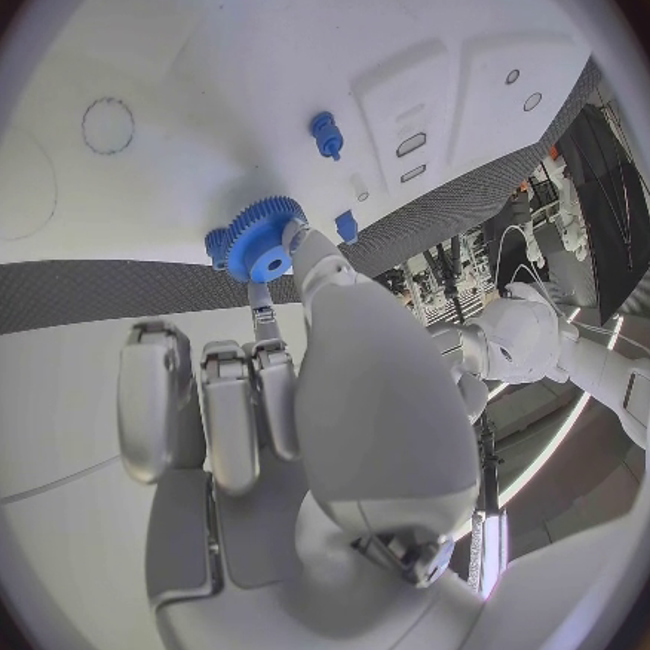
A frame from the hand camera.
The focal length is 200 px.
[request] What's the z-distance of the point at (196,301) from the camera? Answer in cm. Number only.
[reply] 24.2
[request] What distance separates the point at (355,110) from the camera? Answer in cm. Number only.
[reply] 8.5
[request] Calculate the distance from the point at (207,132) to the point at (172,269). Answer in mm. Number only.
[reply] 128
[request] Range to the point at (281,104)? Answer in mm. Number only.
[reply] 70
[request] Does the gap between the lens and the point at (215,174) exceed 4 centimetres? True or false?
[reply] True.
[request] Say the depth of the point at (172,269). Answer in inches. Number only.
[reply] 6.0
